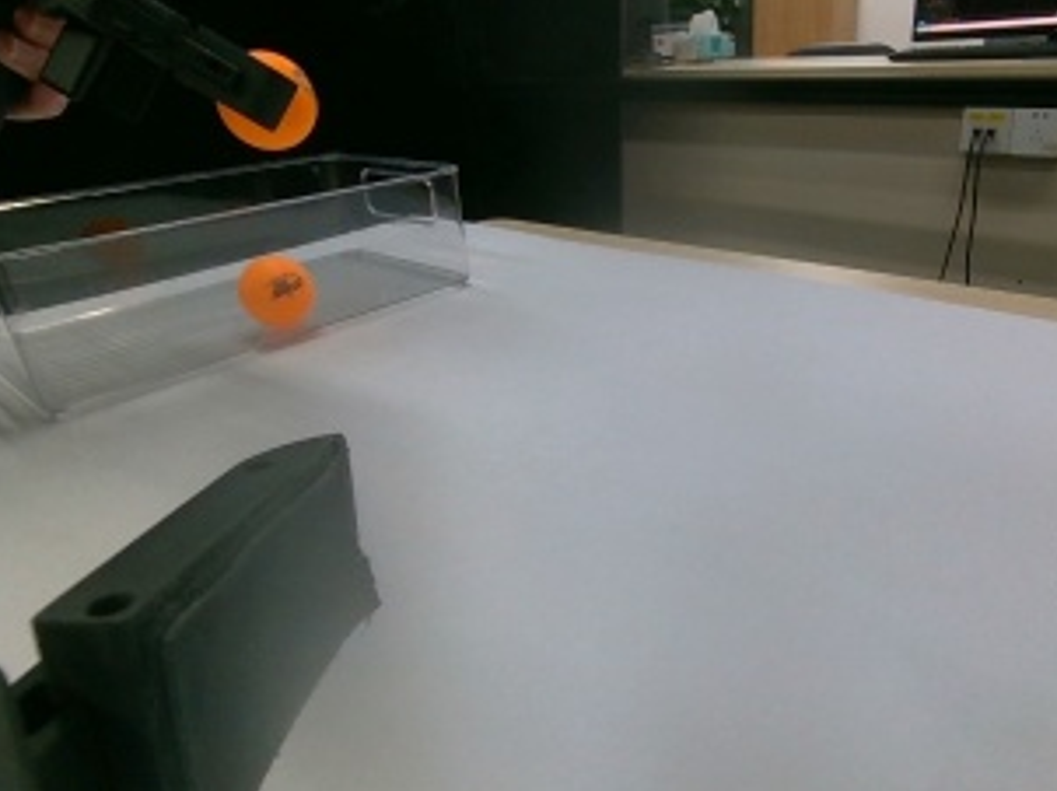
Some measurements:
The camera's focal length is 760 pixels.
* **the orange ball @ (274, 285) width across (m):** 0.039
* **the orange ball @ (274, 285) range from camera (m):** 0.405
